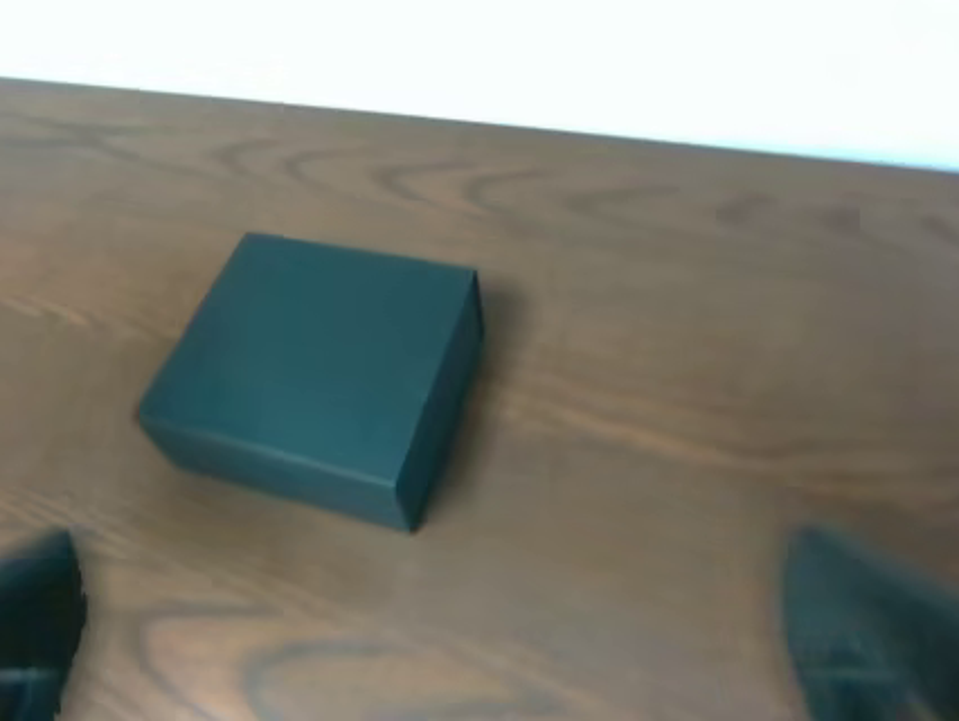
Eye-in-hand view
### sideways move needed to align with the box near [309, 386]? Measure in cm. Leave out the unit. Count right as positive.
-8.0

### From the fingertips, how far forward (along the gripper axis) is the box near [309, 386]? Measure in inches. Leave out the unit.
14.5

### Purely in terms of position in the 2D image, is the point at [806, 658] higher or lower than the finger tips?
lower

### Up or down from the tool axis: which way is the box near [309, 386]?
down

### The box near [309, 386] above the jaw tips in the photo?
yes

